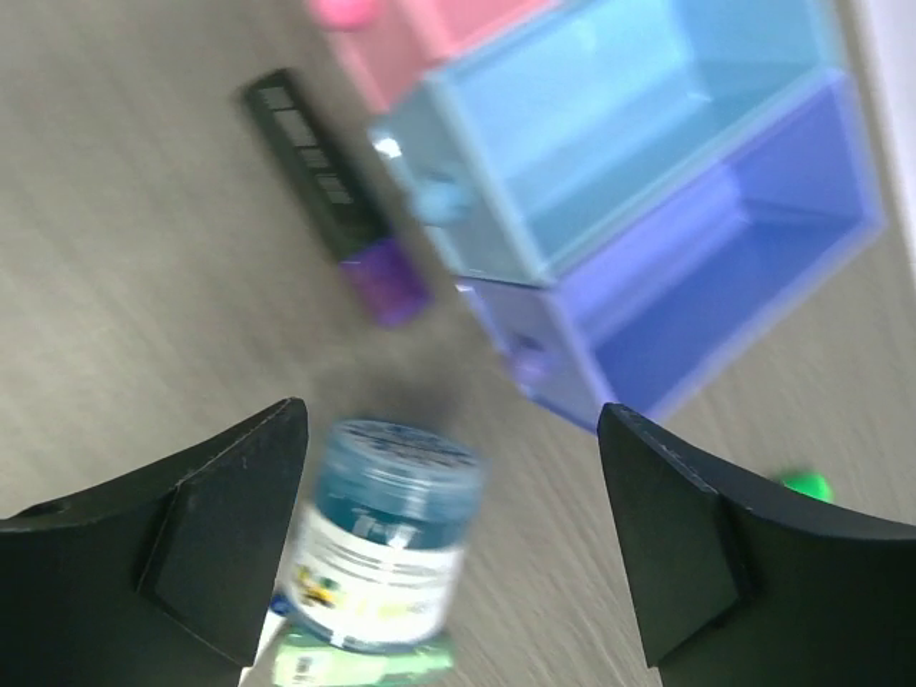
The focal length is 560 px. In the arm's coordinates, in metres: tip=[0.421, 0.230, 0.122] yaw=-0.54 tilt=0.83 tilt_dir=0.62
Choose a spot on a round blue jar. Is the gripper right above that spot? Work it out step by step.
Round blue jar: at (385, 527)
Where the gripper would land: (357, 355)
Gap right in the image: about -0.004 m
Gap up in the image: about -0.054 m
Image right, in the arm's axes = (cos(yaw), sin(yaw)) = (cos(-0.54), sin(-0.54)) = (0.858, -0.514)
Image up, in the arm's axes = (-sin(yaw), cos(yaw)) = (0.514, 0.858)
Move = gap right * image right + gap up * image up = -0.004 * (0.858, -0.514) + (-0.054) * (0.514, 0.858) = (-0.031, -0.044) m
Target = tip + move = (0.421, 0.230) + (-0.031, -0.044) = (0.390, 0.186) m
Distance to move = sqrt((-0.031)^2 + (-0.044)^2) = 0.054 m
Lined up (within 0.02 m)? 0.054 >= 0.02, so no
